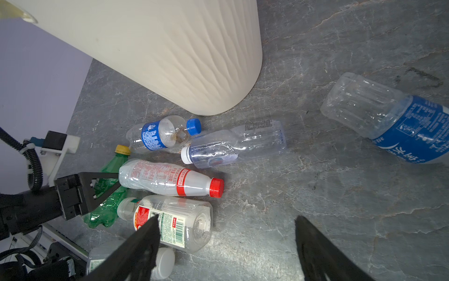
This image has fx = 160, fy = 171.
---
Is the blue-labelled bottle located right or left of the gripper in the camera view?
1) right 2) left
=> 1)
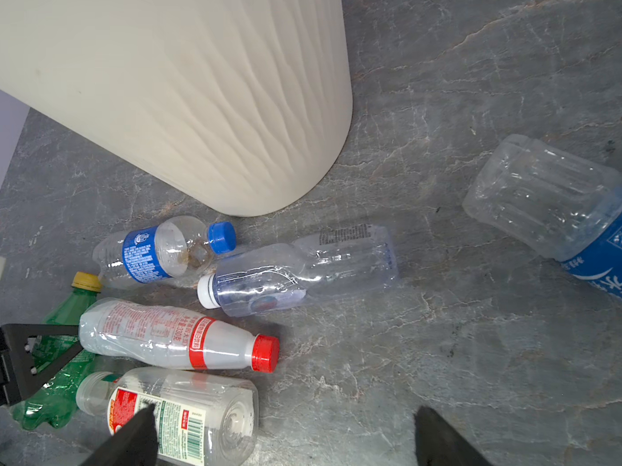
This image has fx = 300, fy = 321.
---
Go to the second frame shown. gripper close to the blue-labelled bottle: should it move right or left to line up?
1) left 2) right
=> 2)
